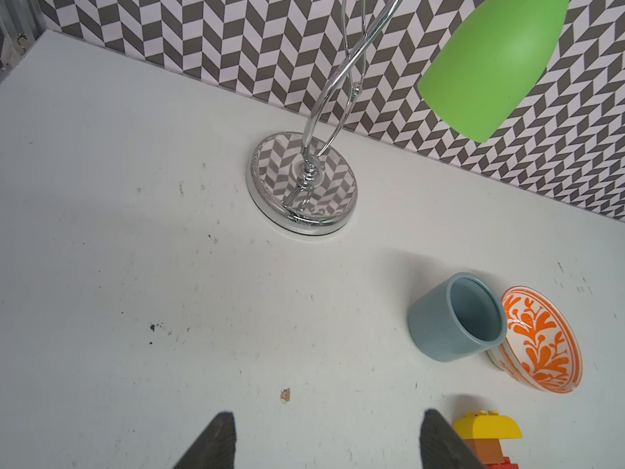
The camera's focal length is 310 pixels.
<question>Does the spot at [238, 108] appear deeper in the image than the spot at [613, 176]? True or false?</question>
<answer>False.</answer>
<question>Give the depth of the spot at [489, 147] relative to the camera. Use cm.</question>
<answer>55.9</answer>
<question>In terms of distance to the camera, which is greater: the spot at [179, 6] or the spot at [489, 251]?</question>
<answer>spot at [489, 251]</answer>
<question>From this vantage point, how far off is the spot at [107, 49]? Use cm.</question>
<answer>41.8</answer>
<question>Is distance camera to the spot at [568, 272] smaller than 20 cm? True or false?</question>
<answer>False.</answer>
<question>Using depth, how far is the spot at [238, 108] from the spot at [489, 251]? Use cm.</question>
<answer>42.9</answer>
